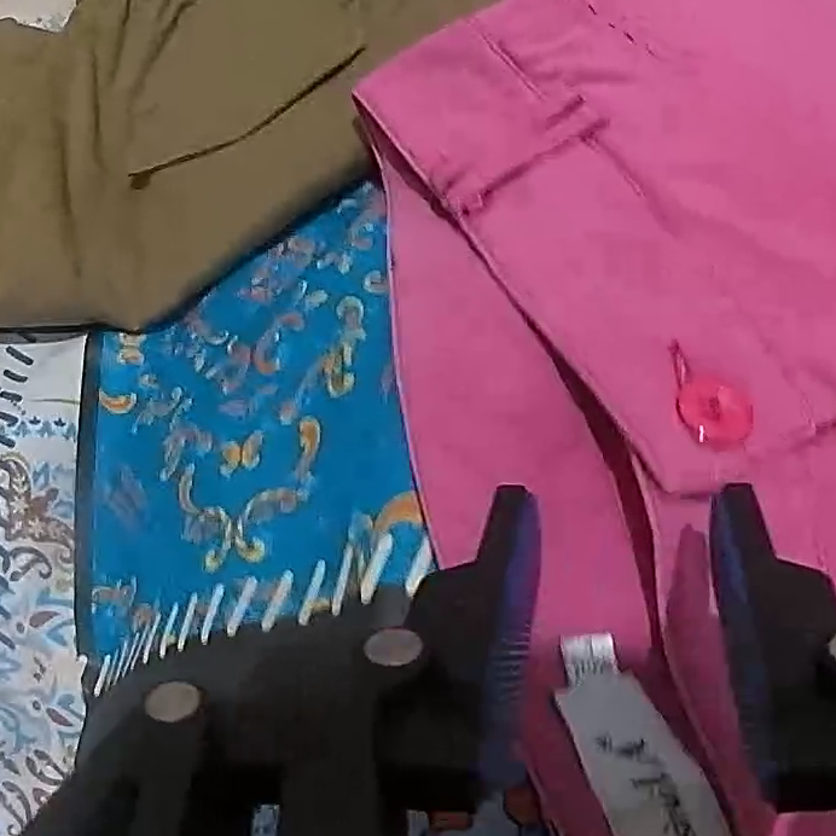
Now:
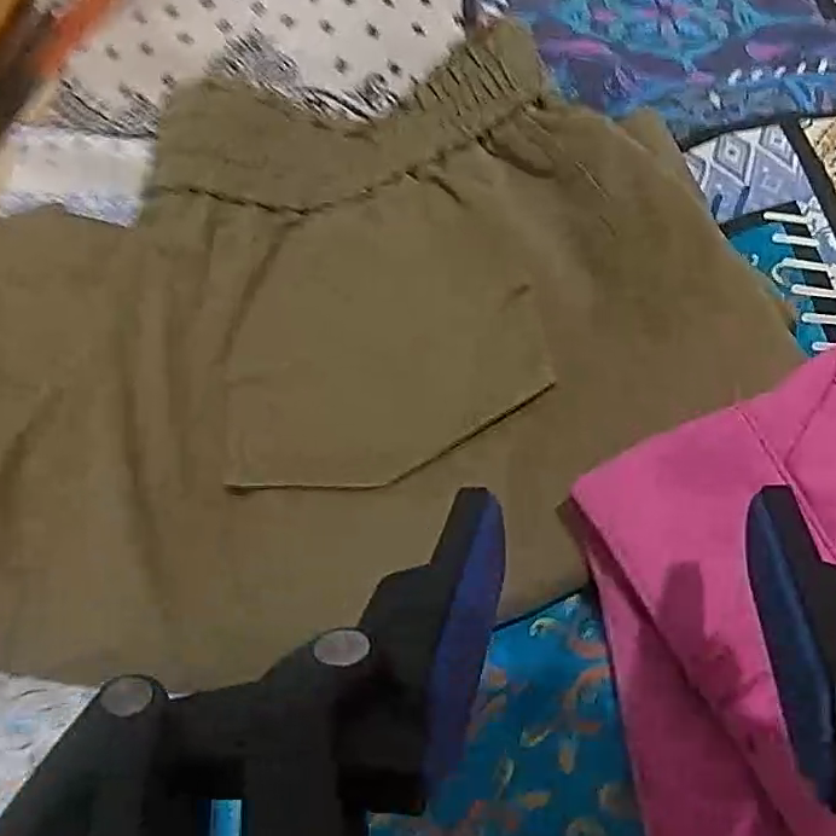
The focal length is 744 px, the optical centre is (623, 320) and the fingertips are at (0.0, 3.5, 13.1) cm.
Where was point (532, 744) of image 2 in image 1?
[321, 266]
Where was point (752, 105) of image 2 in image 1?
out of view
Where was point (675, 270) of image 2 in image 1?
out of view
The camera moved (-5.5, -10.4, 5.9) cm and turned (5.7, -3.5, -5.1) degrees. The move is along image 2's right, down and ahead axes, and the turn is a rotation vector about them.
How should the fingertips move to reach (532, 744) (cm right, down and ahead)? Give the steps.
Match in image 1: (321, 266)
Lens distortion: too large to triangulate
Depth ≈ 15.8 cm
Right of the camera ≈ -2.2 cm
Down from the camera ≈ 10.3 cm
From the fingertips = (right, down, depth) − fingertips = (-2.2, 10.3, 15.8) − (0.0, 3.5, 13.1) = (-2.2, 6.8, 2.7) cm
Between the fingers? no
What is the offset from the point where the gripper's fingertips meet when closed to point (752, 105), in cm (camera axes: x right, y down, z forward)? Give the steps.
Match in image 1: out of view, so can't triangulate
Depth ≈ 27.3 cm
Right of the camera ≈ 4.9 cm
Down from the camera ≈ -8.2 cm
From the fingertips = (right, down, depth) − fingertips = (4.9, -8.2, 27.3) − (0.0, 3.5, 13.1) = (4.9, -11.7, 14.2) cm
Between the fingers? no
